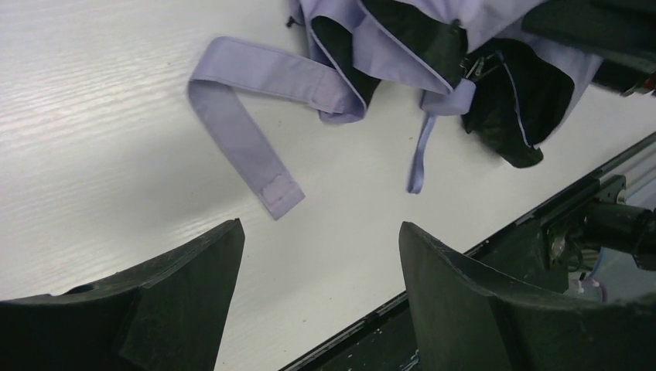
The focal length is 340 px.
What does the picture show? A bundle of lavender and black fabric with straps lies on a pale surface, with dark gripper fingers in the foreground.
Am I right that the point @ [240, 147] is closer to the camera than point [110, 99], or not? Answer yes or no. no
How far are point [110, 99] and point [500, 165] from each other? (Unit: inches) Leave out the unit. 14.4
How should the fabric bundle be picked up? Gently, gripping a fold of cloth.
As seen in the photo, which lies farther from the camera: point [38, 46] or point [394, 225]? point [394, 225]
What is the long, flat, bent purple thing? It is a fabric strap attached to the bundle.
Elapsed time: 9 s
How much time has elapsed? 9 seconds
